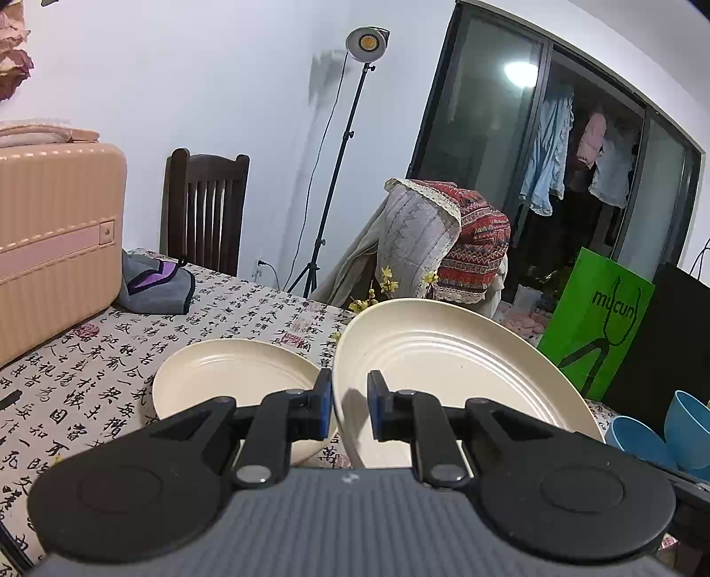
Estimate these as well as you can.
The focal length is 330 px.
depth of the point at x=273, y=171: 141.9 centimeters
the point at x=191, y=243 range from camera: 82.9 centimeters
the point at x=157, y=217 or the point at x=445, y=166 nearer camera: the point at x=157, y=217
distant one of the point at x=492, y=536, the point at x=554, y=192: the point at x=554, y=192
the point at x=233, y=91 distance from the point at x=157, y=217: 46.1 centimeters
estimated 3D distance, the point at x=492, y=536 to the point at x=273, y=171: 155.5 centimeters
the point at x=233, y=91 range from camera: 82.3 centimeters
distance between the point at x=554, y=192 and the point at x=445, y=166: 114.8 centimeters
